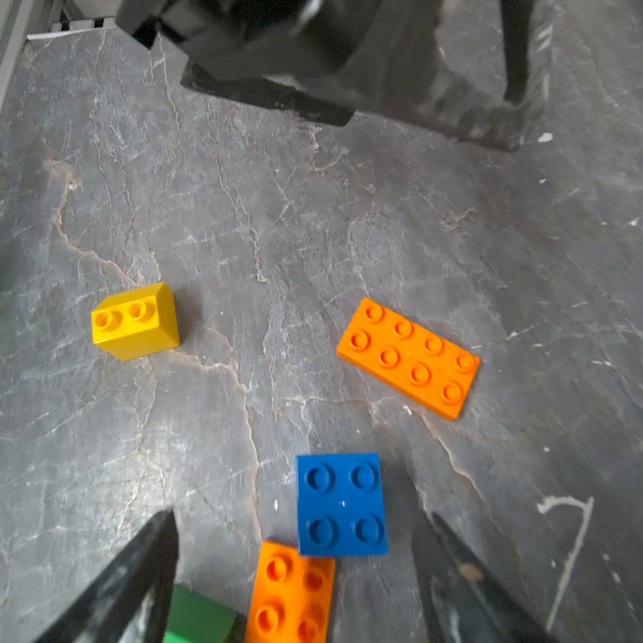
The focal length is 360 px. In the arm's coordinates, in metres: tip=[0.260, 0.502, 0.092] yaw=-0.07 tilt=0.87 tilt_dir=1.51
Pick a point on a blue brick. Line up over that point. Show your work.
Blue brick: at (339, 480)
Where the gripper would land: (304, 517)
Error right in the picture ≈ 0.013 m
Error up in the picture ≈ 0.012 m
Picture right, in the arm's axes = (cos(yaw), sin(yaw)) = (cos(-0.07), sin(-0.07)) = (0.998, -0.070)
Picture up, in the arm's axes = (-sin(yaw), cos(yaw)) = (0.070, 0.998)
Move = error right * picture right + error up * picture up = 0.013 * (0.998, -0.070) + 0.012 * (0.070, 0.998) = (0.014, 0.011) m
New position = tip + move = (0.260, 0.502) + (0.014, 0.011) = (0.274, 0.513) m
Length of the move = sqrt(0.014^2 + 0.011^2) = 0.018 m
Already lined up (within 0.02 m)? 0.018 < 0.02, so yes
